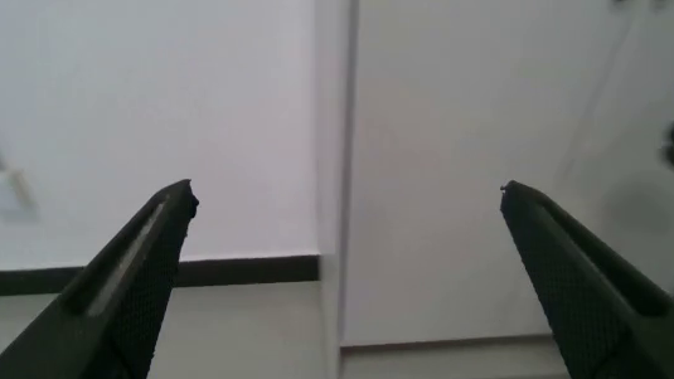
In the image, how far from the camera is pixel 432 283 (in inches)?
19.35

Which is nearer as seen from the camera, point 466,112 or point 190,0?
point 466,112

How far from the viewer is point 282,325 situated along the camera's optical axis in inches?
26.56

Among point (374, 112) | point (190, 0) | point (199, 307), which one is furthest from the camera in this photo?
point (199, 307)

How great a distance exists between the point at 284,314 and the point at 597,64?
1.825 feet

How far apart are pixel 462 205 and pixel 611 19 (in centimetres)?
19.9

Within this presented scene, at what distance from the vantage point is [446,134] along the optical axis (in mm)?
380

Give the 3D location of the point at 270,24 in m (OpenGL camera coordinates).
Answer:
(-0.087, 0.213, -0.535)

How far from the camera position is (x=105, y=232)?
0.658m

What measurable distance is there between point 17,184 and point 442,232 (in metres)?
0.612

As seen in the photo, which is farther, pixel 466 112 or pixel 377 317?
pixel 377 317

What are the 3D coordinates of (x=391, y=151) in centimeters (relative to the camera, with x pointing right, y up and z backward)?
(4.9, 3.4, -38.0)

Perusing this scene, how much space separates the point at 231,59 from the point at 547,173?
407 millimetres

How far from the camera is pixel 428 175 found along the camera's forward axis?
40.2 cm

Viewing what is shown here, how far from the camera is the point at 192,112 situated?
57.9cm

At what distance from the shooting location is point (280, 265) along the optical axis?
73.7cm

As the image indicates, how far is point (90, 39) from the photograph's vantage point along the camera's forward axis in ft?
1.698

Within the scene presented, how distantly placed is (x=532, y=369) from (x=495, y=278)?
24.6 centimetres

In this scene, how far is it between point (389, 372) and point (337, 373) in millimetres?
85

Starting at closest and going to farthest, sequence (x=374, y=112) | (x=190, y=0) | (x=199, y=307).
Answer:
(x=374, y=112)
(x=190, y=0)
(x=199, y=307)

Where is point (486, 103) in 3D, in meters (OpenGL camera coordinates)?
(0.132, 0.075, -0.371)

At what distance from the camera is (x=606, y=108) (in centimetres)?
38.8

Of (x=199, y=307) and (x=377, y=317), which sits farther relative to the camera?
(x=199, y=307)
